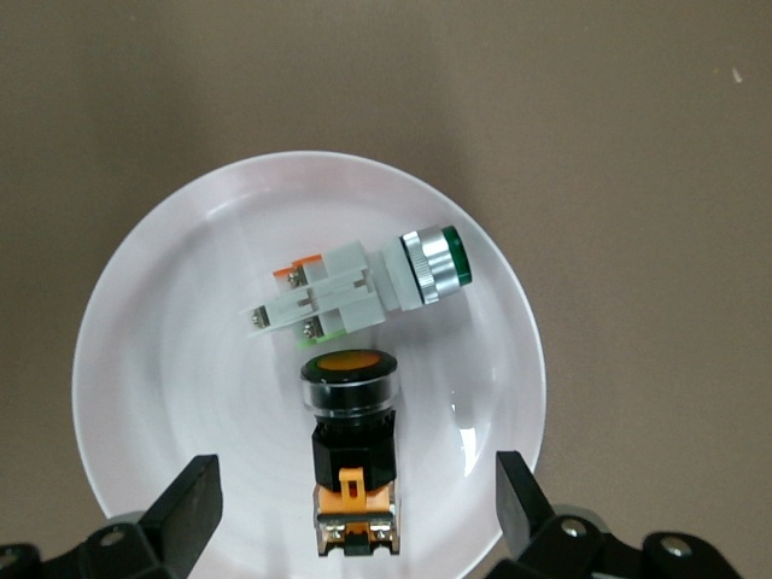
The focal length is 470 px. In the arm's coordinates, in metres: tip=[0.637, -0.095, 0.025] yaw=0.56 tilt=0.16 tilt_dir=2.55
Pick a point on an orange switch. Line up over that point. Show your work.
Orange switch: at (350, 446)
Spot straight below the gripper: (358, 461)
Gap right in the picture ≈ -0.002 m
Gap up in the picture ≈ 0.007 m
Picture right, in the arm's axes = (cos(yaw), sin(yaw)) = (cos(0.56), sin(0.56)) = (0.847, 0.531)
Picture up, in the arm's axes = (-sin(yaw), cos(yaw)) = (-0.531, 0.847)
Move = gap right · picture right + gap up · picture up = -0.002 · (0.847, 0.531) + 0.007 · (-0.531, 0.847) = (-0.005, 0.005) m
Goal = tip + move = (0.637, -0.095) + (-0.005, 0.005) = (0.632, -0.090) m
Length of the move = √((-0.005)² + 0.005²) = 0.007 m
Lined up already (within 0.02 m)? 0.007 < 0.02, so yes
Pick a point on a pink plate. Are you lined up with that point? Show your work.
Pink plate: at (145, 313)
Spot straight below the gripper: (358, 461)
Gap right in the picture ≈ -0.093 m
Gap up in the picture ≈ 0.053 m
Picture right, in the arm's axes = (cos(yaw), sin(yaw)) = (cos(0.56), sin(0.56)) = (0.847, 0.531)
Picture up, in the arm's axes = (-sin(yaw), cos(yaw)) = (-0.531, 0.847)
Move = gap right · picture right + gap up · picture up = -0.093 · (0.847, 0.531) + 0.053 · (-0.531, 0.847) = (-0.107, -0.004) m
Goal = tip + move = (0.637, -0.095) + (-0.107, -0.004) = (0.530, -0.099) m
Length of the move = √((-0.107)² + (-0.004)²) = 0.107 m
Lined up (within 0.02 m)? 0.107 ≥ 0.02, so no
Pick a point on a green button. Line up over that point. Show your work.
Green button: at (362, 290)
Spot straight below the gripper: (358, 461)
Gap right in the picture ≈ 0.003 m
Gap up in the picture ≈ 0.061 m
Picture right, in the arm's axes = (cos(yaw), sin(yaw)) = (cos(0.56), sin(0.56)) = (0.847, 0.531)
Picture up, in the arm's axes = (-sin(yaw), cos(yaw)) = (-0.531, 0.847)
Move = gap right · picture right + gap up · picture up = 0.003 · (0.847, 0.531) + 0.061 · (-0.531, 0.847) = (-0.030, 0.053) m
Goal = tip + move = (0.637, -0.095) + (-0.030, 0.053) = (0.607, -0.042) m
Length of the move = √((-0.030)² + 0.053²) = 0.061 m
Lined up already (within 0.02 m)? 0.061 ≥ 0.02, so no
